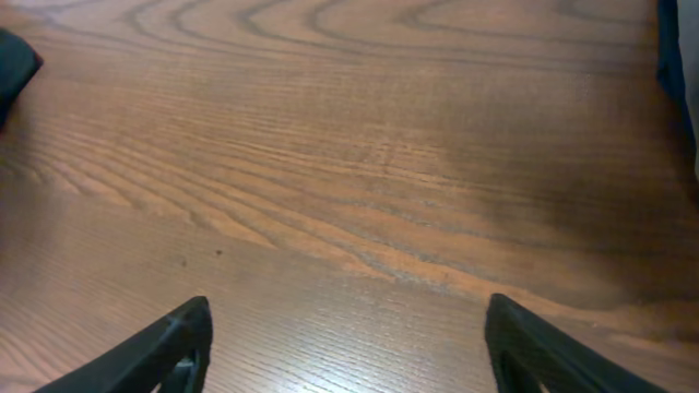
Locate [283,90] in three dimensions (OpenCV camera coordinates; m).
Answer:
(-0.064, -0.108, 0.363)

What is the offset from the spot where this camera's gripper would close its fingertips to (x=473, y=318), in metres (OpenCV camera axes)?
(0.089, 0.051, 0.152)

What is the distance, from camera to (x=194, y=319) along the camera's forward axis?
0.09 m

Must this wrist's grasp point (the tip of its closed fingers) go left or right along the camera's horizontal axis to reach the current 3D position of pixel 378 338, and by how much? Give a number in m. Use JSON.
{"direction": "right", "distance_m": 0.024}

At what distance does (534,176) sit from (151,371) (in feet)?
0.88

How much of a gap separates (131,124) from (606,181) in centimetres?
47.6

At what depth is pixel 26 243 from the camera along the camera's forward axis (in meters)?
0.41

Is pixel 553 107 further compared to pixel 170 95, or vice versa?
pixel 170 95

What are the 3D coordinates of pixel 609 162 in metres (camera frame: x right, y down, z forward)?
(0.189, -0.024, 0.251)

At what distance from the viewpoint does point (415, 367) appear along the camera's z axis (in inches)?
9.74

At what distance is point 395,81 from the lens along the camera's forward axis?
32.6 cm

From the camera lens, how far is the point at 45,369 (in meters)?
0.34

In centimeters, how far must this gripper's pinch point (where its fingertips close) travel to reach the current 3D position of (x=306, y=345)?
20.0

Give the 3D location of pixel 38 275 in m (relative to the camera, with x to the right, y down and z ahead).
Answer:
(-0.337, 0.089, 0.385)

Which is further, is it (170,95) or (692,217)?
(170,95)

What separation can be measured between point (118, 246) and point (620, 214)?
1.455 ft

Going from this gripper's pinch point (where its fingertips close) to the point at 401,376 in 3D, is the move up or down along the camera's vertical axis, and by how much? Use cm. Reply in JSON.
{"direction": "down", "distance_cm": 9.3}

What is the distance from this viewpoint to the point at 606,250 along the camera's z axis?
9.25 inches

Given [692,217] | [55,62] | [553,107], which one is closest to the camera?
[692,217]

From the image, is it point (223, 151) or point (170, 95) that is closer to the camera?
point (223, 151)

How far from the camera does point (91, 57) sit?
48.8 centimetres

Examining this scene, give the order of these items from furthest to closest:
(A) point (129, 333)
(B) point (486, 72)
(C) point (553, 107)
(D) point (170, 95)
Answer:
(D) point (170, 95), (A) point (129, 333), (B) point (486, 72), (C) point (553, 107)

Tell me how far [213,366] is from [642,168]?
358 millimetres

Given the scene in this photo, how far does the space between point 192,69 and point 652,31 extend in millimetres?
442

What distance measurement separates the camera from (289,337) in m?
0.28

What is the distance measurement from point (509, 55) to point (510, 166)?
0.337 feet

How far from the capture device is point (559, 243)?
0.24 m
